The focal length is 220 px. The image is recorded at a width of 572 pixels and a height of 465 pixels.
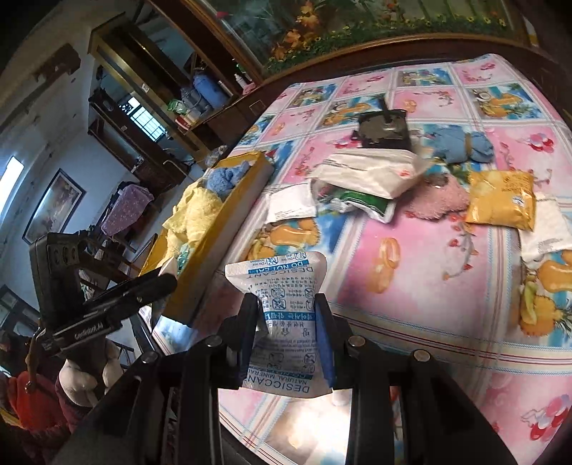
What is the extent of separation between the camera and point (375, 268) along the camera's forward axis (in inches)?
7.02

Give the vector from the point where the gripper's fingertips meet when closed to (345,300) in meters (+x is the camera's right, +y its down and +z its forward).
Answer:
(0.051, 0.013, 0.049)

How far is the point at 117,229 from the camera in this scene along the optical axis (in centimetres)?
285.1

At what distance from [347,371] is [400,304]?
0.110m

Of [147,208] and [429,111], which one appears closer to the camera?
[429,111]

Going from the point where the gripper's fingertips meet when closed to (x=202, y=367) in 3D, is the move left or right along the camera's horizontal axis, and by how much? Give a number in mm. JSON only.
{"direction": "left", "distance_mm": 28}

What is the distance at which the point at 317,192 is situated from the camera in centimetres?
25.8

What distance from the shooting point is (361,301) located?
17.0 cm

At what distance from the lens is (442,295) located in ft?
0.436

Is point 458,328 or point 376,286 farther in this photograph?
point 376,286

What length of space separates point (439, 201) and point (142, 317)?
0.486m

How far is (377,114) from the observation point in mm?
202

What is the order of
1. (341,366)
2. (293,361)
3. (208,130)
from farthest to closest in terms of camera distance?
(208,130) > (293,361) > (341,366)

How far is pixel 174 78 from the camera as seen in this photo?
156.6 cm

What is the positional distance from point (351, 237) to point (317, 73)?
1.302m

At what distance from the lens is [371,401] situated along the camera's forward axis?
4.6 cm

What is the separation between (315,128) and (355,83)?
219mm

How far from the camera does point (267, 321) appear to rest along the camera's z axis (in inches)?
4.00

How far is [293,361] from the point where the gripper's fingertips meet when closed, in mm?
39

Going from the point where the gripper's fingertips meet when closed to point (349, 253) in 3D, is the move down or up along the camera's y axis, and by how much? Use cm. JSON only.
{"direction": "up", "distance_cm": 2.7}

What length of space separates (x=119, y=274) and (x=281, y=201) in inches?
60.44

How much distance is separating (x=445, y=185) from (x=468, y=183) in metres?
0.048

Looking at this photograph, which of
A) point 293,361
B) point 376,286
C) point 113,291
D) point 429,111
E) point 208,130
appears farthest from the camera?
point 208,130

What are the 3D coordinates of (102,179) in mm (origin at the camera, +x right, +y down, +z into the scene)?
(-4006, -1393, 3502)

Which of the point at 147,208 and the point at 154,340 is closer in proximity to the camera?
the point at 154,340

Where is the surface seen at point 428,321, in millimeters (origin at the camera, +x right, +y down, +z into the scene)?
(107, 58, 130)

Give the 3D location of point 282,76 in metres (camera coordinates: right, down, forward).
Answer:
(-0.005, -1.070, 1.127)
